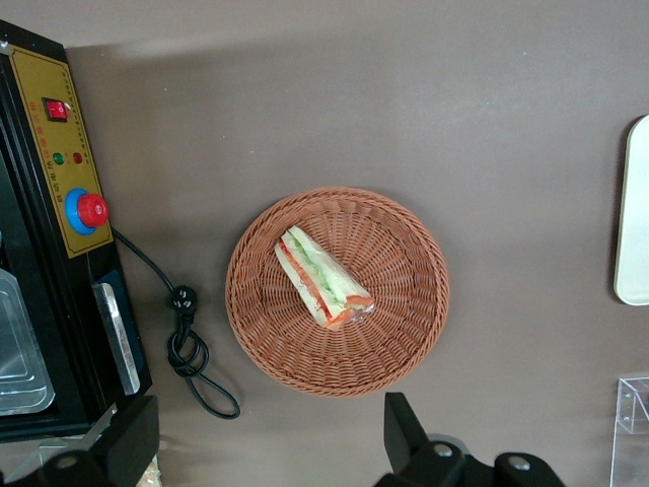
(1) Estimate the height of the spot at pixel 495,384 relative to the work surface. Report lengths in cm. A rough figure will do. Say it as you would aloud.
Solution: Zero centimetres
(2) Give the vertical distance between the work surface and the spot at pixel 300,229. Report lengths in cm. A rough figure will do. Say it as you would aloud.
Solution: Two centimetres
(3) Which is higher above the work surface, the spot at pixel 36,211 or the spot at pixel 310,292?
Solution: The spot at pixel 36,211
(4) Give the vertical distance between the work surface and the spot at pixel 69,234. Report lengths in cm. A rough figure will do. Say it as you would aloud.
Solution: Twelve centimetres
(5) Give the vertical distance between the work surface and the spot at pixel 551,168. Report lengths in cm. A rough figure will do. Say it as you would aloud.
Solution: Zero centimetres
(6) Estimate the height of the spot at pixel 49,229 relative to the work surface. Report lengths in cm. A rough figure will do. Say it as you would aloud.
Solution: Fourteen centimetres
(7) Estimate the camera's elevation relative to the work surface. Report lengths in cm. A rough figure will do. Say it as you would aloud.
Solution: Fifty-five centimetres
